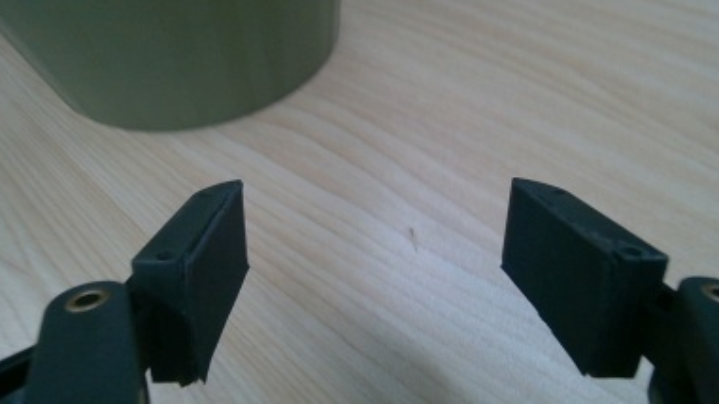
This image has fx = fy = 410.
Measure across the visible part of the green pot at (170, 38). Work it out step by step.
Actual span ~ 13.9 cm
Opposite edges: (10, 40), (334, 40)
Span in the image = 334 - 10 = 324 px
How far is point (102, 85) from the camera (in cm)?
16.7
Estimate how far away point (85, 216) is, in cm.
16.5
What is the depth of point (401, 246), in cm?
15.6
